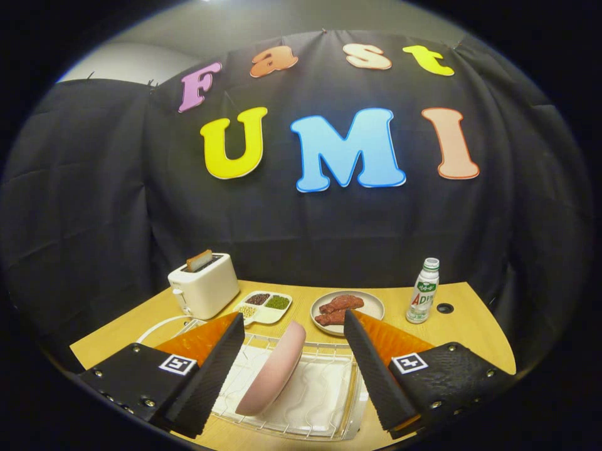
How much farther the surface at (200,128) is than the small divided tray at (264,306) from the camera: 7 in.
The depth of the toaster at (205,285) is 19 in.
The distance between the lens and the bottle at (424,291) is 15 in.
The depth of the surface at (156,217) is 33 in.
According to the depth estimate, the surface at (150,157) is 31 in from the camera.
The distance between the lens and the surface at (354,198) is 25 in.
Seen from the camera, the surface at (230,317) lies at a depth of 5 in.
